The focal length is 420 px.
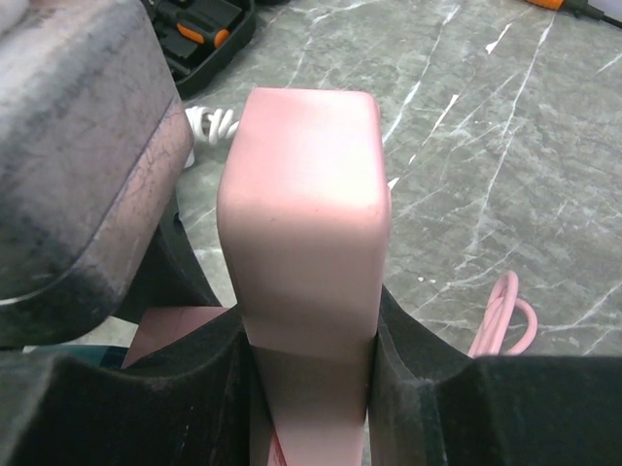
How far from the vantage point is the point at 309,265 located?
0.247ft

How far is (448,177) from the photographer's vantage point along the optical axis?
39.0 centimetres

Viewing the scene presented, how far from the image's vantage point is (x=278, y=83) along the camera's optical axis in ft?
1.482

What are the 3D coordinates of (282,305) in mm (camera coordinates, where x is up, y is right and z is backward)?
(-14, -6, -84)

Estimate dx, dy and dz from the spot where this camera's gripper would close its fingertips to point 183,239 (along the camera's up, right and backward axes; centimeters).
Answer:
(1.6, -5.3, -1.5)

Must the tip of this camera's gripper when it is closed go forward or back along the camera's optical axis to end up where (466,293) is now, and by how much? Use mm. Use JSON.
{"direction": "forward", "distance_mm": 204}

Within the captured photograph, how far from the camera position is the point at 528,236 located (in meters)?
0.361

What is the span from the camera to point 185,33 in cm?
45.4

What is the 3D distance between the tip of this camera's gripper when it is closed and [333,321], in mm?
63

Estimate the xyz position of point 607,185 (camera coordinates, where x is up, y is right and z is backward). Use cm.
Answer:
(4.3, 27.1, -36.5)

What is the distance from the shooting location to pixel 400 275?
1.203ft

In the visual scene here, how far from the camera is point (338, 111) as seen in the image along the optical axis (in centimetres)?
8.1

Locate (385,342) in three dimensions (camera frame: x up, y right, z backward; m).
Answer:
(-0.023, 0.015, -0.087)

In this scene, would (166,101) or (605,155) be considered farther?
(605,155)

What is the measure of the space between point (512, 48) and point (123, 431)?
49.1cm

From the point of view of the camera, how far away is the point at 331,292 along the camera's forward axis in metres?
0.080

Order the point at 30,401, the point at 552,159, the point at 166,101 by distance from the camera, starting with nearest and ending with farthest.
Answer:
the point at 30,401 < the point at 166,101 < the point at 552,159

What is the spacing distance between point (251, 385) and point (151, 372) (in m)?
0.038

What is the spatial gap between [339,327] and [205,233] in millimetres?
336

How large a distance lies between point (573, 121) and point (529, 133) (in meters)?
0.045

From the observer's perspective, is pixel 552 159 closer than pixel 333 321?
No

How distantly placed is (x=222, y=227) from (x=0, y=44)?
1.41 inches

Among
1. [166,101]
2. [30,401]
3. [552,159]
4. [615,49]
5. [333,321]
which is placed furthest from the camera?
[615,49]

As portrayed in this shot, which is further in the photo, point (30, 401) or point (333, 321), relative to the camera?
point (333, 321)

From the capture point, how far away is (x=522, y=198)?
1.223 feet

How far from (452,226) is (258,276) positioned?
32.7 cm

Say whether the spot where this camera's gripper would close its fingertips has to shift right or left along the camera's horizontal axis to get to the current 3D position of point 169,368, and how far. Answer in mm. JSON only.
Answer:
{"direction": "left", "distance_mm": 27}
